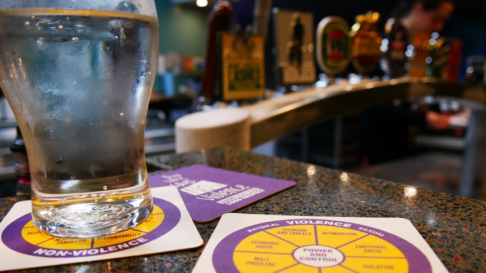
Could you work out the distance between the green and yellow tap badge at (242, 66) and the glass base at (92, 219), in inches? Digits only. 20.0
Compare the depth of the glass base and the green and yellow tap badge; which is closer to the camera? glass base
is the purple coaster at (217, 189) further away than 24 inches from cam
(Y/N) N
What's the straight distance from the spot at pixel (4, 48) over to the purple coaster at (217, 189), in inches? Digits only. 6.4
In this image, which is closer: the spot at pixel (287, 16) or the spot at pixel (66, 26)? spot at pixel (66, 26)
Find the depth of the spot at pixel (4, 48). (in inches) Digits only. 10.8
distance from camera to the spot at pixel (84, 182), in inches? Digits only. 11.3
